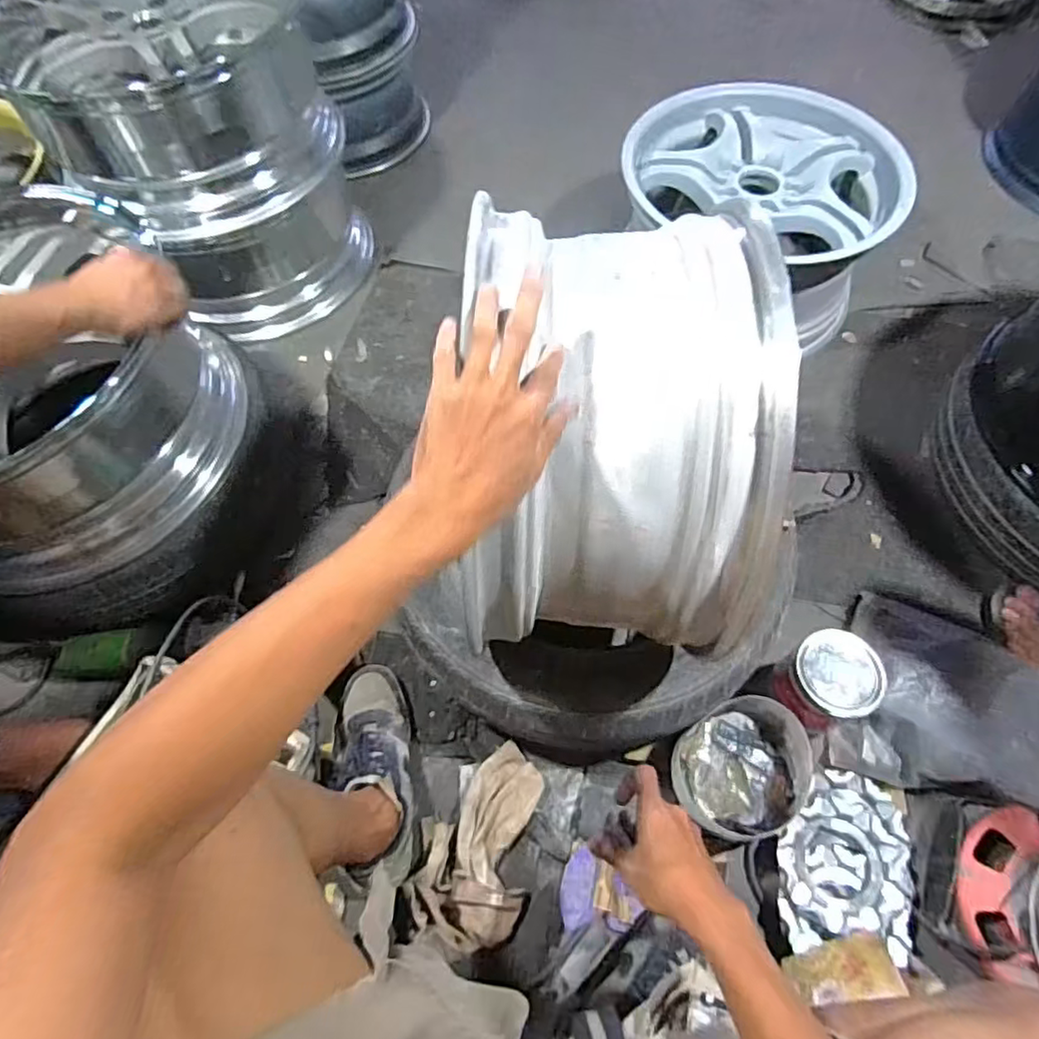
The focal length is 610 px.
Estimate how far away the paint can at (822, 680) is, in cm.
78.8
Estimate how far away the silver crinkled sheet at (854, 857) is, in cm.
73.0
